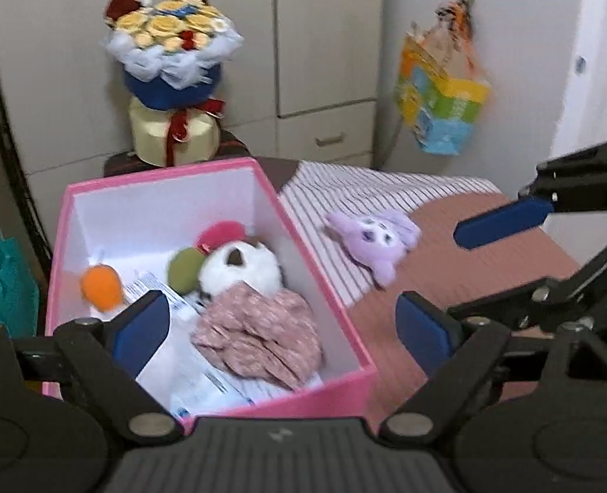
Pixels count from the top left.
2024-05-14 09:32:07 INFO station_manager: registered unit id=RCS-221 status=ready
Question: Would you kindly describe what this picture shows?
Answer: A black gripper with blue pads reaches towards a pink-edged box holding soft items and packets, with a purple plush toy beside it and a flower arrangement and a colourful hanging bag behind.

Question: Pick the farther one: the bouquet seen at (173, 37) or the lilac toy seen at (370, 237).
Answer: The bouquet.

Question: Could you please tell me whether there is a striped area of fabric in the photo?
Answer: Yes, there is.

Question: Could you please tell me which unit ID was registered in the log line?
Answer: The registered unit ID is RCS-221.

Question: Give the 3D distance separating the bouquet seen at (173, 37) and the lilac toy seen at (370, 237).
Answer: 51.4 centimetres.

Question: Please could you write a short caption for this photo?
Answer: Gripper above a pink-edged box of soft items

